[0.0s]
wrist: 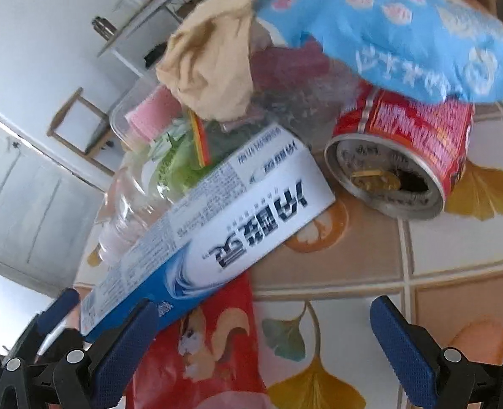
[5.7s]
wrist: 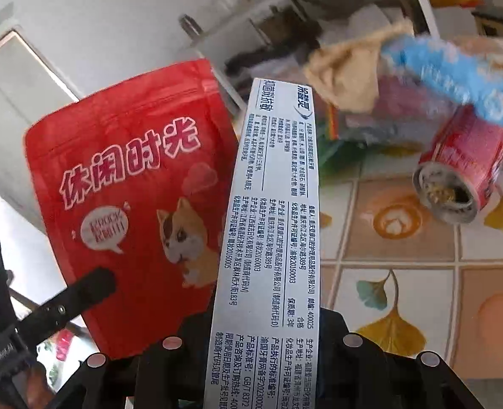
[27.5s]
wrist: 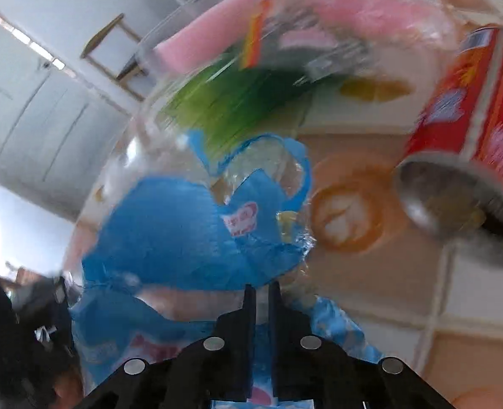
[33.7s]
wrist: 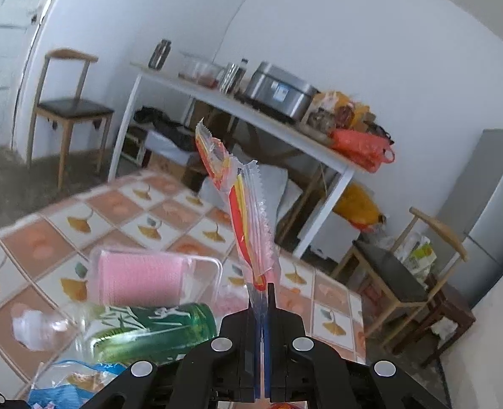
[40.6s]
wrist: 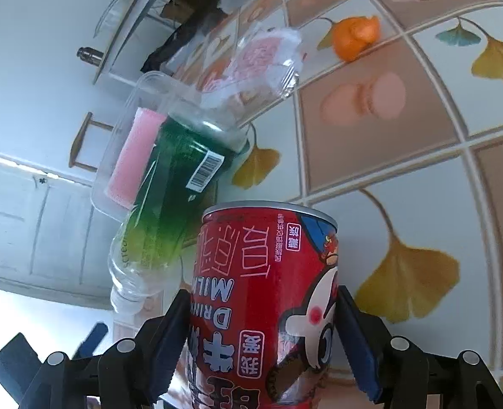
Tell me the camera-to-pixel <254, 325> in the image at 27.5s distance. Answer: Approx. 8.2cm.
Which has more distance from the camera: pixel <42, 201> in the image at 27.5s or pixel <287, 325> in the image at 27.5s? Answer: Pixel <42, 201> in the image at 27.5s.
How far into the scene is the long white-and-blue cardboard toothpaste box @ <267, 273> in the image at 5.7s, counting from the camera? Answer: Approx. 8.4cm.
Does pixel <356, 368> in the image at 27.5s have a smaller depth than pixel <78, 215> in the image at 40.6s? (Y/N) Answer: Y.
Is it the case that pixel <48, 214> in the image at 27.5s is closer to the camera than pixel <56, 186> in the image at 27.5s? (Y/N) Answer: Y.
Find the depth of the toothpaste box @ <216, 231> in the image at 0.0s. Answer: Approx. 13.0cm.
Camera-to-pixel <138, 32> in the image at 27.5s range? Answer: Approx. 131.2cm.
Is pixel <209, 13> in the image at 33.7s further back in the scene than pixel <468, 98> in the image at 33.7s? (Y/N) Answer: Y.
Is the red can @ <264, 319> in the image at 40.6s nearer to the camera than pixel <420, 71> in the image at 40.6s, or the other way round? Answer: The red can @ <264, 319> in the image at 40.6s.
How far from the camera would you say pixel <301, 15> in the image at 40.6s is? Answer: Approx. 21.6cm.
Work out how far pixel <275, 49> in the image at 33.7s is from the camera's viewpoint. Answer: Approx. 203.3cm.
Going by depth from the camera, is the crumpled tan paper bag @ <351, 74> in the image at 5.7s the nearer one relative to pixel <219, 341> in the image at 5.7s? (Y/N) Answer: N.
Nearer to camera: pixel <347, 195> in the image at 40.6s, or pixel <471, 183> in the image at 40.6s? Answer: Pixel <471, 183> in the image at 40.6s.
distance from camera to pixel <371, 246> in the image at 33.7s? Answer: Approx. 118.5cm.
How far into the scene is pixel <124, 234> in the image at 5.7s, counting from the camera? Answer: Approx. 14.1cm.
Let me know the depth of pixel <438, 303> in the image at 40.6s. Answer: Approx. 7.5cm.
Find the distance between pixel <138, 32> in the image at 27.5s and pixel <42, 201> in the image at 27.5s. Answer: Approx. 129.1cm.
